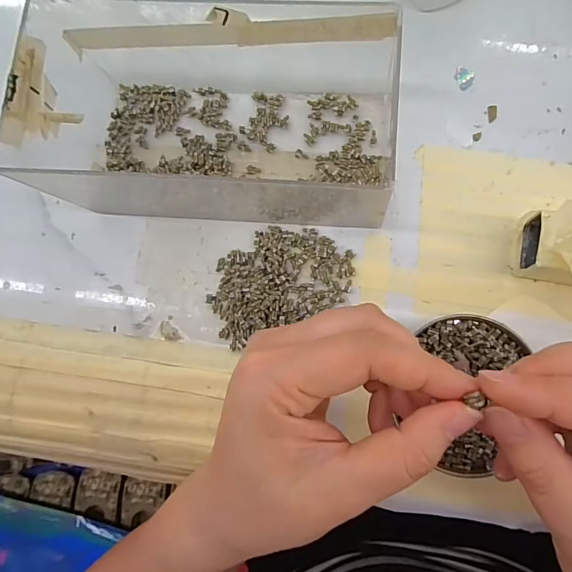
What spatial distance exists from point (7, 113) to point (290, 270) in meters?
0.150

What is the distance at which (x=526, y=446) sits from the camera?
5.46 inches

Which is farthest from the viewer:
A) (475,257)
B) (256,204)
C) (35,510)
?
(35,510)

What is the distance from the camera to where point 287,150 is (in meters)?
0.250

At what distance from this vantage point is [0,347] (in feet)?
0.870

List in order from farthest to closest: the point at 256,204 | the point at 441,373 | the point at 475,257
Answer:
1. the point at 256,204
2. the point at 475,257
3. the point at 441,373

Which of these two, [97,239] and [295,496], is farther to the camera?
[97,239]

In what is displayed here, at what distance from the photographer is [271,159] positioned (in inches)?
9.93

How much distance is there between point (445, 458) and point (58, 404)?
0.211m

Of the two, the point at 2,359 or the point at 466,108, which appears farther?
the point at 2,359

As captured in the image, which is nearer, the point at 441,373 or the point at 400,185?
the point at 441,373

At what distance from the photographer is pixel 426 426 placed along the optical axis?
0.144 meters

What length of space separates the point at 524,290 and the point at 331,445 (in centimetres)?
14.1

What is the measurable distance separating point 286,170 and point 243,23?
7.9 centimetres

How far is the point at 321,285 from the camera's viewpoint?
0.237 m

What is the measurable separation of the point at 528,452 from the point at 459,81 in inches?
8.28

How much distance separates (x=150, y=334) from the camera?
25.6 centimetres

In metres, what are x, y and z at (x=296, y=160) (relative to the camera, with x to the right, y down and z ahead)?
(0.008, -0.076, 0.248)

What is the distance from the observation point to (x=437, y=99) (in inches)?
9.38

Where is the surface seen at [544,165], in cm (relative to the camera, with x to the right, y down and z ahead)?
(15.2, -7.1, 22.3)

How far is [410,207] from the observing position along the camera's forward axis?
235 millimetres

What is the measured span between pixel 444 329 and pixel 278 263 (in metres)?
0.098

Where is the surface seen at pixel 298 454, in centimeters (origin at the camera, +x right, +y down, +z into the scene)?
(0.6, 5.9, 15.3)
